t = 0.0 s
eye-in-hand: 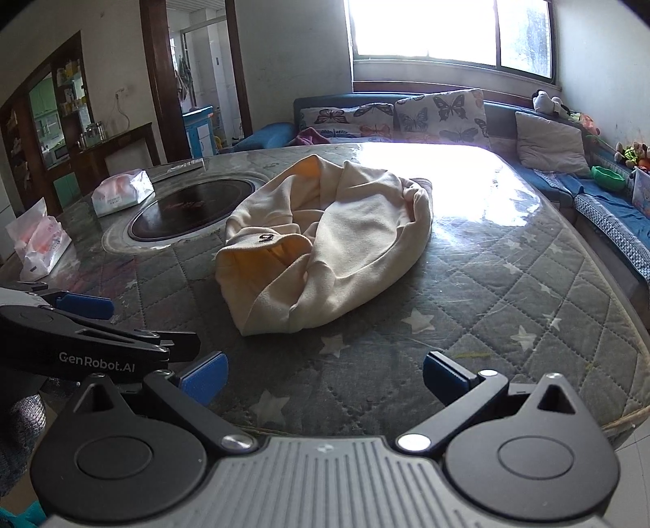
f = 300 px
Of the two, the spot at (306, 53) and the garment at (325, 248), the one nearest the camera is the garment at (325, 248).
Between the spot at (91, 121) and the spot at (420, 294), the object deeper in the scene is the spot at (91, 121).
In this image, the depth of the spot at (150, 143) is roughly 194.0 centimeters.
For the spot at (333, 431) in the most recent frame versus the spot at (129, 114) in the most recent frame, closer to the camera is the spot at (333, 431) in the most recent frame.
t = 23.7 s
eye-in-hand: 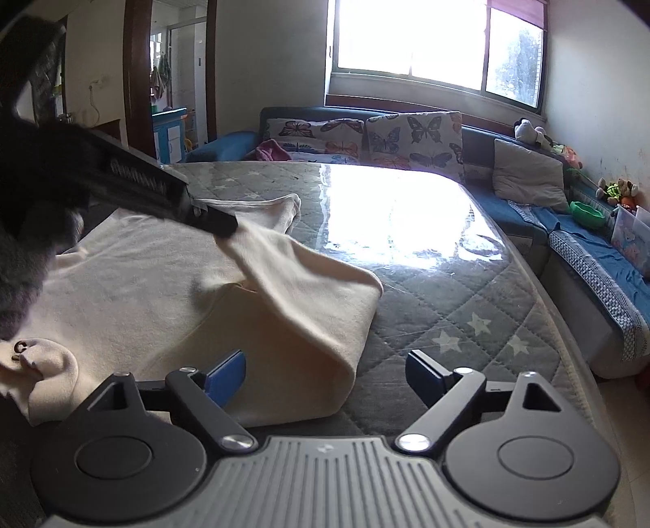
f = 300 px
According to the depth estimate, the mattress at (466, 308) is 23.8 centimeters from the camera.
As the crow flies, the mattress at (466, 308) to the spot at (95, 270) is 36.6 centimeters.
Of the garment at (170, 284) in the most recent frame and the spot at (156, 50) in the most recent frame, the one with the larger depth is the spot at (156, 50) in the most recent frame.
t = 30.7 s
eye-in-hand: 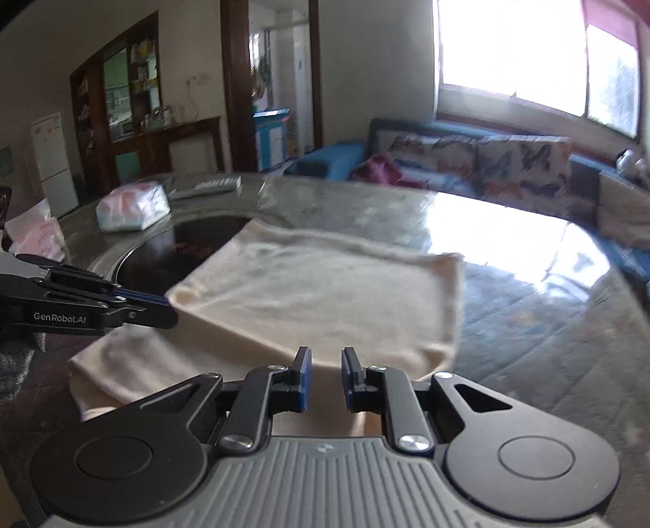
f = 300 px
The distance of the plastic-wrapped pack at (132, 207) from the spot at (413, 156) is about 155.4 centimeters.
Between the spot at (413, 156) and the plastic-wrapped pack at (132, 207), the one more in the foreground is the plastic-wrapped pack at (132, 207).
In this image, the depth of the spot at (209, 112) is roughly 219.8 centimeters.
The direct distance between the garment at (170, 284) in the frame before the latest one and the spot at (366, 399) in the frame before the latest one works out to 18.5 centimeters.
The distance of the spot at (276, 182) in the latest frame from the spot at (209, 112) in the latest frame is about 222.3 centimeters.
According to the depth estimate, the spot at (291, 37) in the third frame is 316.3 centimeters from the camera.
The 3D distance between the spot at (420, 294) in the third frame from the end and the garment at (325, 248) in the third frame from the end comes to 10.4 centimeters.
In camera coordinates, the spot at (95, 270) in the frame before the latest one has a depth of 25.2 centimeters.
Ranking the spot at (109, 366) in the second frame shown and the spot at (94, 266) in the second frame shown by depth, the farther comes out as the spot at (94, 266) in the second frame shown.
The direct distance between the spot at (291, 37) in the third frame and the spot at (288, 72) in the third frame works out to 57.1 centimeters.
